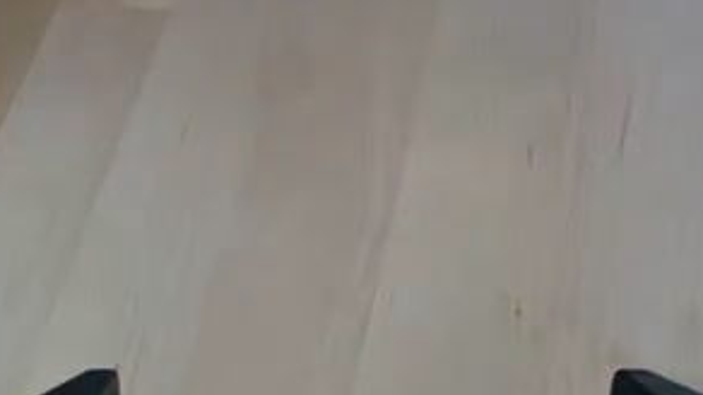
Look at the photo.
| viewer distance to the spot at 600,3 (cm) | 25.2 |
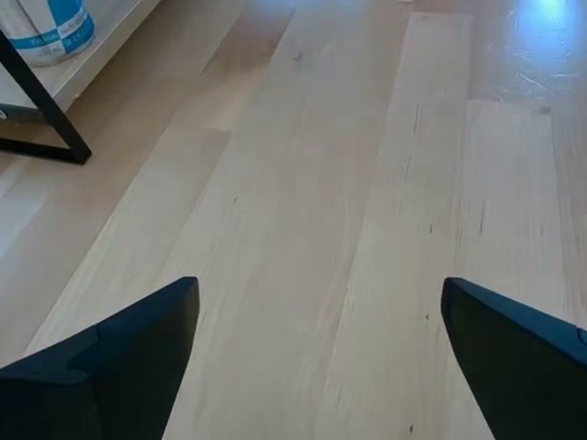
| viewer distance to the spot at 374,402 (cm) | 16.2 |
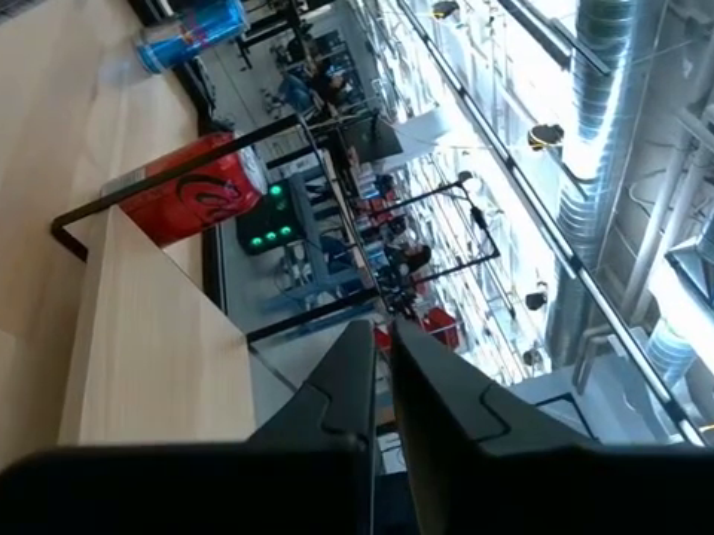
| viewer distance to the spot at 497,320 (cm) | 467.2 |
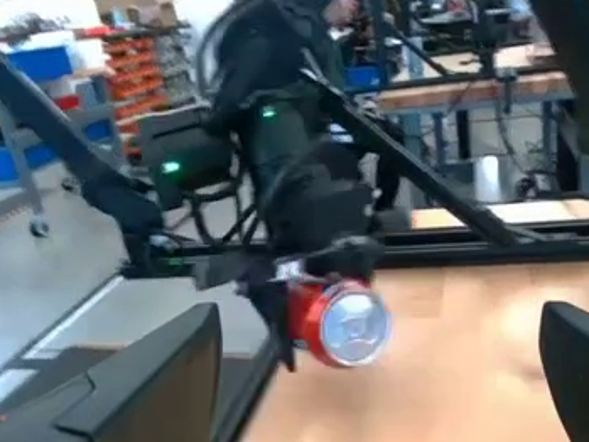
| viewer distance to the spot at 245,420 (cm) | 43.1 |
